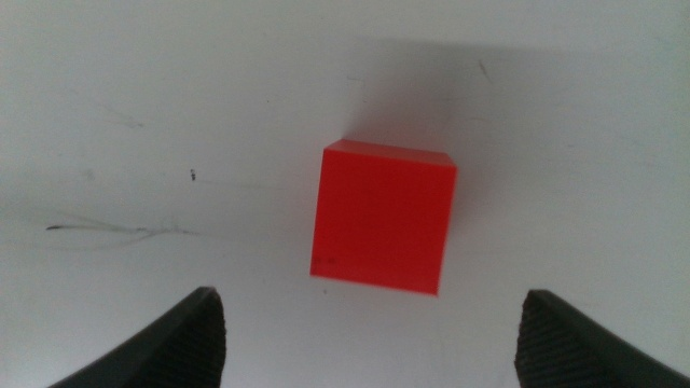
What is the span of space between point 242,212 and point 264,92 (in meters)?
0.057

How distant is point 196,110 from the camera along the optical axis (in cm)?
22.5

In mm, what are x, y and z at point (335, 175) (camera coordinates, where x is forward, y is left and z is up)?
(175, 1, 8)

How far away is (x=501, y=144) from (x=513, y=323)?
0.082 m

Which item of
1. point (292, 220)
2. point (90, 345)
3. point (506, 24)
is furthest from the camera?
point (90, 345)

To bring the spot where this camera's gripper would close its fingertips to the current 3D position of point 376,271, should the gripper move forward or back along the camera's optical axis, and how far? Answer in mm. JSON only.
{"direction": "forward", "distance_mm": 60}

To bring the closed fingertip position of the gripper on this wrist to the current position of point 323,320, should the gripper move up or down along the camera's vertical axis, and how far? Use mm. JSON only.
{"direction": "down", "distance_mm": 28}

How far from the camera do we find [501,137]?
0.212 metres

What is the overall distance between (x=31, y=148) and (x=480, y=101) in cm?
21.2

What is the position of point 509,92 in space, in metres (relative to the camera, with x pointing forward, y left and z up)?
(0.209, -0.073, 0.045)

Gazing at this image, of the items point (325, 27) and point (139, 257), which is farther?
point (139, 257)

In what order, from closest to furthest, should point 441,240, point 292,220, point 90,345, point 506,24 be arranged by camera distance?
point 441,240, point 506,24, point 292,220, point 90,345

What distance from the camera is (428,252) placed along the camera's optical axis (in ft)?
0.575

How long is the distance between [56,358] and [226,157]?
0.465 ft

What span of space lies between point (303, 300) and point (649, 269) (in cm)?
15.5

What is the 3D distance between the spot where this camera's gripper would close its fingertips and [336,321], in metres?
0.119

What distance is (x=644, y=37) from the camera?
20.0cm

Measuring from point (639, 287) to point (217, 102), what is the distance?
20.6 cm

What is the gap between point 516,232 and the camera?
0.714ft

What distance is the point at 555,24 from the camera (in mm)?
203

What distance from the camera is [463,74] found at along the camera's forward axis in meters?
0.210

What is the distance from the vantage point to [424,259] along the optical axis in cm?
17.6

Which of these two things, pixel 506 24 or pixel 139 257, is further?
pixel 139 257

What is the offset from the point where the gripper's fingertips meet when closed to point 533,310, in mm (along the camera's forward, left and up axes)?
(-9, -36, 6)

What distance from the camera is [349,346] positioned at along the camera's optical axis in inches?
9.28

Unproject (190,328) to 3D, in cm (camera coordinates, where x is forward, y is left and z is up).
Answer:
(9.7, 2.9, -2.6)

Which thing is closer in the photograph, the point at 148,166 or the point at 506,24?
the point at 506,24
